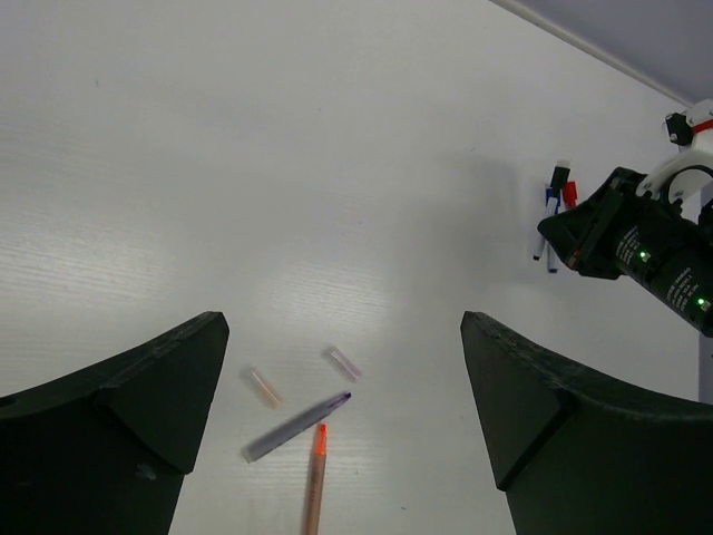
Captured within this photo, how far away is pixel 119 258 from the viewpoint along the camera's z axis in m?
0.334

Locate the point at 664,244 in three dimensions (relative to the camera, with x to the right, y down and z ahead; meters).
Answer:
(0.240, -0.023, 0.339)

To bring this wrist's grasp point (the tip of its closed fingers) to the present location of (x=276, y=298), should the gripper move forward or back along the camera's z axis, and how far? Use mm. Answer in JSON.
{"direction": "forward", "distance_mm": 235}

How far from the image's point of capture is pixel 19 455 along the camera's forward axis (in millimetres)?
61

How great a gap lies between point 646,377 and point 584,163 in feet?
1.003

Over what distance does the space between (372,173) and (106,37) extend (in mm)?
249

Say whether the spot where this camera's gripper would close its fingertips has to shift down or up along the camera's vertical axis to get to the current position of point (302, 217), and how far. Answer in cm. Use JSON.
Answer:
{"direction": "up", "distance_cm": 6.7}

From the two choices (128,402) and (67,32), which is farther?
(67,32)

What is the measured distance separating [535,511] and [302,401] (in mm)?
315

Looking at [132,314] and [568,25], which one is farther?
[568,25]

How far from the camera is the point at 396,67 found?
456 mm

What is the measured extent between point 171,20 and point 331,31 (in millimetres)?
148

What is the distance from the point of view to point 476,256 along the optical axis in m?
0.483

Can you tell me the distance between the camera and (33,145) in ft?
1.035

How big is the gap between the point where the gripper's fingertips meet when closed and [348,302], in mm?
264

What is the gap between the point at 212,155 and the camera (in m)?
0.369

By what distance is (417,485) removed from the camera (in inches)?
16.96

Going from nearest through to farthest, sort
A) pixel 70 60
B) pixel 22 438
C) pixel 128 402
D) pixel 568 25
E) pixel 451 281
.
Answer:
pixel 22 438
pixel 128 402
pixel 70 60
pixel 451 281
pixel 568 25

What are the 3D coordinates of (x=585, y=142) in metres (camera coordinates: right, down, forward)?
(0.300, -0.175, 0.575)

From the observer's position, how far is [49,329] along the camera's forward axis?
1.024ft

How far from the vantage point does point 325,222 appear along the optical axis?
1.343 feet

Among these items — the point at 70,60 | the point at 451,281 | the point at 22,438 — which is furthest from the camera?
the point at 451,281

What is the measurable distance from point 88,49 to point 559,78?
52.9 cm

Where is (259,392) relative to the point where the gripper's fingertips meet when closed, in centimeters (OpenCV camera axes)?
(-8.0, 8.6, 22.3)

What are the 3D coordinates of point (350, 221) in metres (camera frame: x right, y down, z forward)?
(-0.009, -0.050, 0.420)

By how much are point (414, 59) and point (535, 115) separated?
0.584 ft

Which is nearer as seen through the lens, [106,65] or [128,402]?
[128,402]
